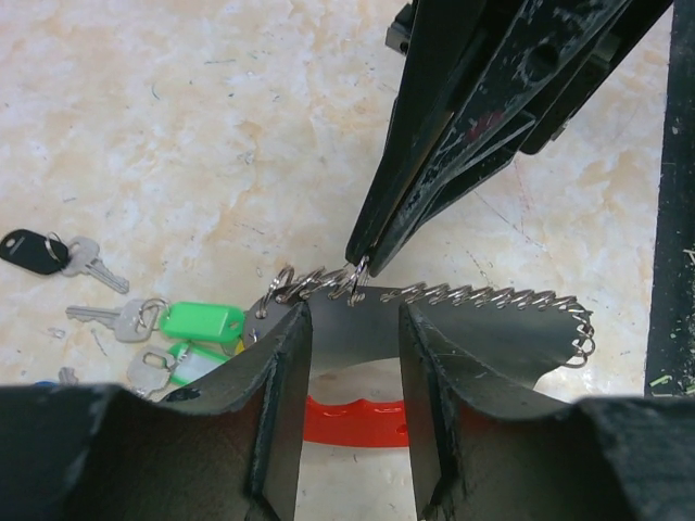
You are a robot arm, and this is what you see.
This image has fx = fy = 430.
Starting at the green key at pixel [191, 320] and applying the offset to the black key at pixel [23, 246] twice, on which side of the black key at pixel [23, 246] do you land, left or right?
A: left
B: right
A

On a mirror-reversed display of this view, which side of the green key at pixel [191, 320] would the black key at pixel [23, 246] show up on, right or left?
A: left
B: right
B

